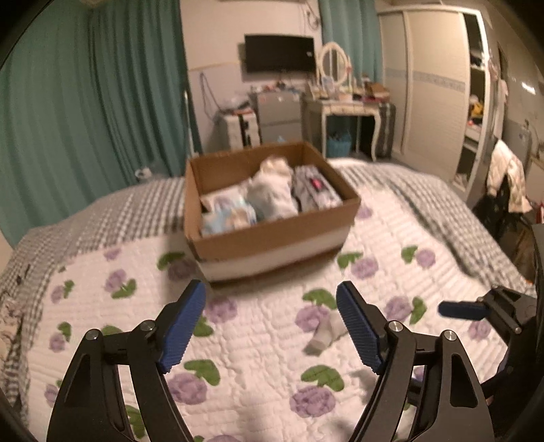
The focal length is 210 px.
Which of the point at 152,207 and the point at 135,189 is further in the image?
the point at 135,189

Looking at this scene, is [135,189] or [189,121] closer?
[135,189]

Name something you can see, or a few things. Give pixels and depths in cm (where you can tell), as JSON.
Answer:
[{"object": "dressing table", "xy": [343, 109], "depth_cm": 166.9}, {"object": "grey sock", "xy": [325, 337], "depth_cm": 20.6}, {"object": "grey checked sheet", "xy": [136, 211], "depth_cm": 39.9}, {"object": "wardrobe", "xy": [439, 85]}, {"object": "cardboard box", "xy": [272, 238], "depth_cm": 23.5}, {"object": "quilt", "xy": [255, 357], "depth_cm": 20.3}]

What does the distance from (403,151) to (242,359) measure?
8.878 ft

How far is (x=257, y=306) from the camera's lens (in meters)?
0.258

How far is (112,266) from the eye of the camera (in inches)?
11.26

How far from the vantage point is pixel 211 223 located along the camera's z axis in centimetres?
26.5

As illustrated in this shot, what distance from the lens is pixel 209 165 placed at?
13.25 inches

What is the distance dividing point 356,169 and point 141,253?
0.500m

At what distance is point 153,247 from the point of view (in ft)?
1.059

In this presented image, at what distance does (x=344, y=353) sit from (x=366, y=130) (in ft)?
8.166

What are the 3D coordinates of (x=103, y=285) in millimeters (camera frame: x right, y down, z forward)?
(-273, 92, 256)

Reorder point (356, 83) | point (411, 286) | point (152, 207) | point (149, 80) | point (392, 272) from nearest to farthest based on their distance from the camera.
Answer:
point (411, 286) → point (392, 272) → point (152, 207) → point (149, 80) → point (356, 83)

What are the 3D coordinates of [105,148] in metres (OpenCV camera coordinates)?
(-1.515, -0.740, 1.392)

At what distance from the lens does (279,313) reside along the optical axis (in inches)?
9.81

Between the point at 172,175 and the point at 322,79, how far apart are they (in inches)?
73.42

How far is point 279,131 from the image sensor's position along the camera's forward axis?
5.620 ft

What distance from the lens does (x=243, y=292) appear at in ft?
0.899
